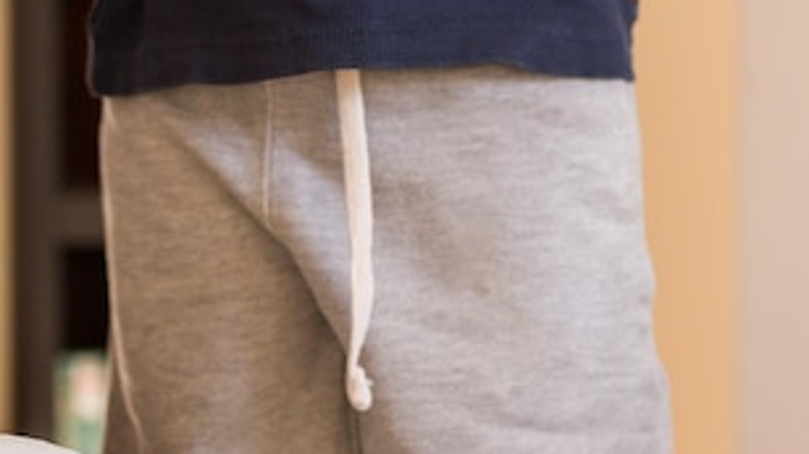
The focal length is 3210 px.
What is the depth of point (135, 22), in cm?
123.9
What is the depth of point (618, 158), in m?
1.240
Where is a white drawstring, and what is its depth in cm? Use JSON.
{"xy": [355, 229], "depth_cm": 120.5}
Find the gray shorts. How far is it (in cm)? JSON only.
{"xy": [445, 363], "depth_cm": 121.1}
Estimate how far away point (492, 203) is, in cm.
121.1
